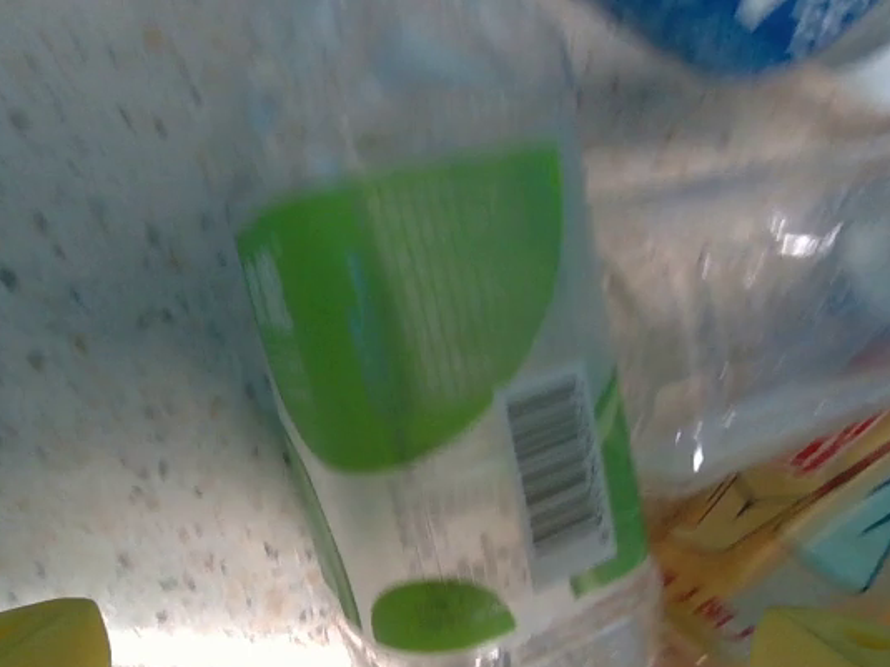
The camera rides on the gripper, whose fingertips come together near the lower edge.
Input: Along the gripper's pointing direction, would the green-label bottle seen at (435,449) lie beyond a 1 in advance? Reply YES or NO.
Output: NO
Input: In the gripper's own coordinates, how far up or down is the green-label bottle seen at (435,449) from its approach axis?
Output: up by 0.9 in
